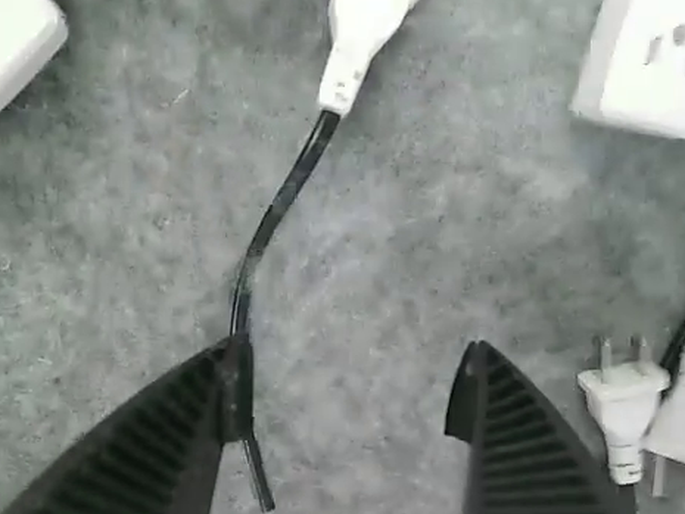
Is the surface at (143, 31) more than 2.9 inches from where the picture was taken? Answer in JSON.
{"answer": true}

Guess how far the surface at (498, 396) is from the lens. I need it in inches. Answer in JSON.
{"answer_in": 4.7}

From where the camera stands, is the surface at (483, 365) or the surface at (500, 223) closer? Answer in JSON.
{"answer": "surface at (483, 365)"}

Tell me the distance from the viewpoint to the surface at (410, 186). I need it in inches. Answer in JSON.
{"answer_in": 7.6}

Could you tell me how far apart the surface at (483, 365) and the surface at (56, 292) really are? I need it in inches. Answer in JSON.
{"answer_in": 4.9}

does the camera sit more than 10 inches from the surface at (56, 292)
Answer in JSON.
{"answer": false}

